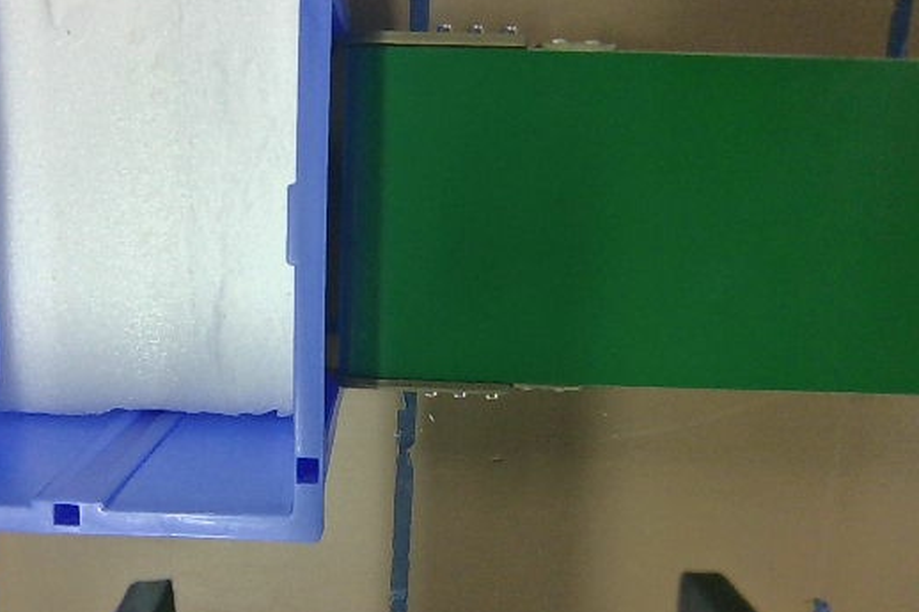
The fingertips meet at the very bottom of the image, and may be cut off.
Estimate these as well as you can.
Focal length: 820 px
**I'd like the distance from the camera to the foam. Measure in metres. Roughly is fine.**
0.39 metres

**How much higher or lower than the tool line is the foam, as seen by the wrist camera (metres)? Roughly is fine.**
0.17 metres up

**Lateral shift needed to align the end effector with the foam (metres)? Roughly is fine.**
0.12 metres to the left

